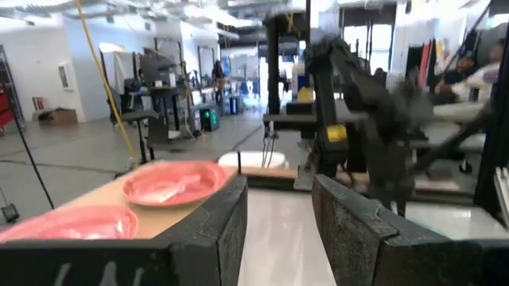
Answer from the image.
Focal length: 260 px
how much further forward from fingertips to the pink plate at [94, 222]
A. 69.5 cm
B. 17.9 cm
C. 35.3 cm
B.
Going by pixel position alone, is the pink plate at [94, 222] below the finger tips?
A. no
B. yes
B.
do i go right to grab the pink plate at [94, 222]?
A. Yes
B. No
B.
